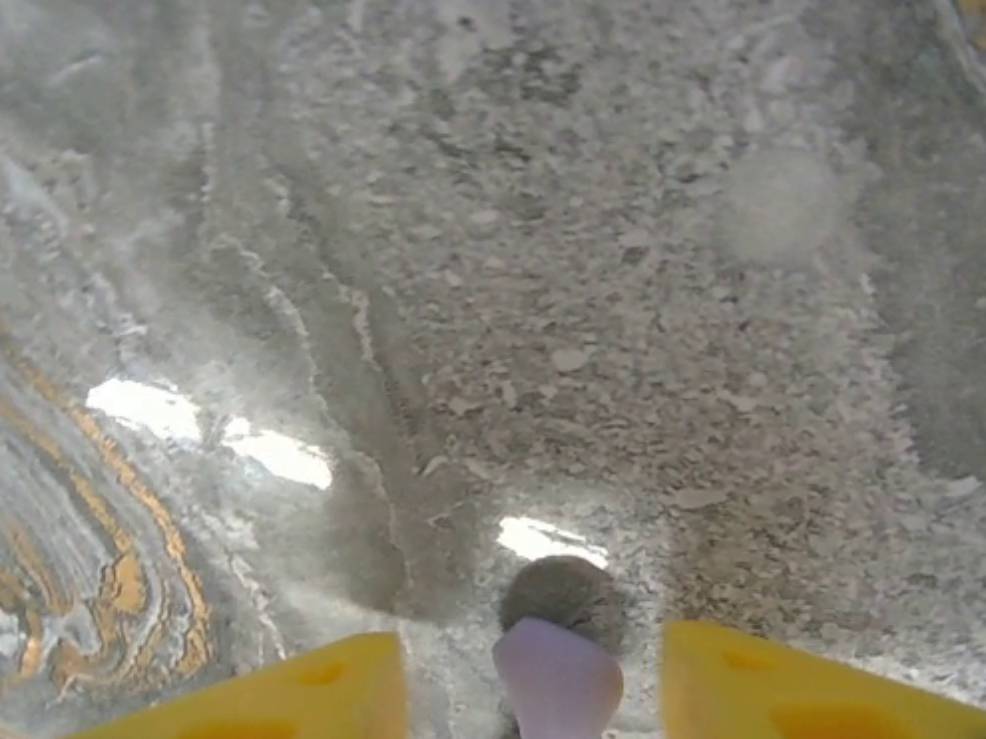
Prompt: The distance from the gripper fingertips to the pale pinkish earbud at pixel (x=562, y=680) is what?
Response: 5 millimetres

